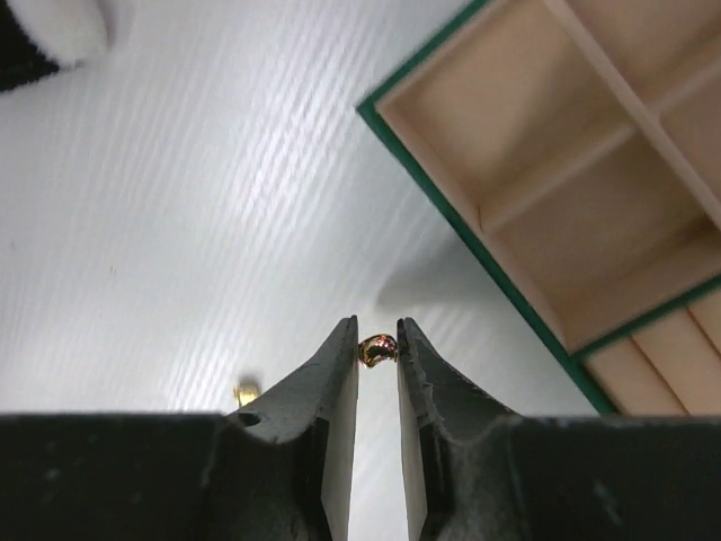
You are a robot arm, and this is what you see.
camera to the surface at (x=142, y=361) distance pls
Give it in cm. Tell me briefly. The surface at (x=142, y=361) sits about 20.1 centimetres away.
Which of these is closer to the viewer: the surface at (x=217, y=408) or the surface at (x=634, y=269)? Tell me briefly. That's the surface at (x=634, y=269).
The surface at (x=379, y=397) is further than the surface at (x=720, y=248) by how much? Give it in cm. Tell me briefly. The surface at (x=379, y=397) is 6.3 centimetres farther back.
